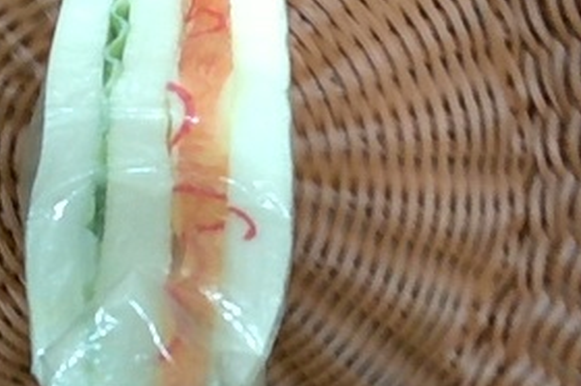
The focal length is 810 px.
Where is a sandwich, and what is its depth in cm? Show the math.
Position in the image: (158, 247)
Endpoints: (28, 218), (293, 218)
Size in the image = 293 − 28 = 265 px
Physical size ≈ 4.7 cm
Distance = focal length × physical size / size in the image = 810 × 4.7 / 265 = 14.4 cm
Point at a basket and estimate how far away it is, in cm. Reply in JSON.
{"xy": [538, 59], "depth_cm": 21.7}
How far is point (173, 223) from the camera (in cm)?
14.1
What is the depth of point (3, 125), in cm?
22.6
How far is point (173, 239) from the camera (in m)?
0.14
